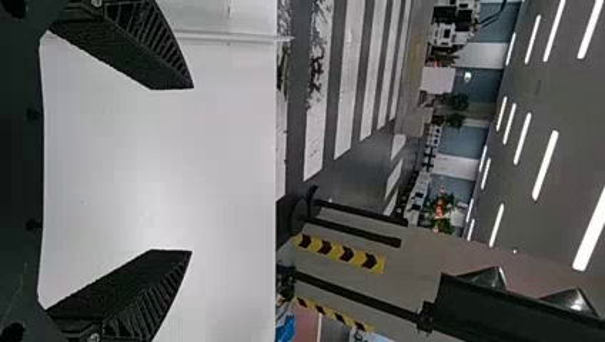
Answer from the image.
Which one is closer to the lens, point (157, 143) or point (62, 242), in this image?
Point (62, 242)
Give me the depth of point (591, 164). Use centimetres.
370.1cm
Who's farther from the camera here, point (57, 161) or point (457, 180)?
Point (457, 180)
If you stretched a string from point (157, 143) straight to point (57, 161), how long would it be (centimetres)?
11.0cm
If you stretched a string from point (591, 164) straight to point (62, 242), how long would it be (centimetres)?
504.0cm
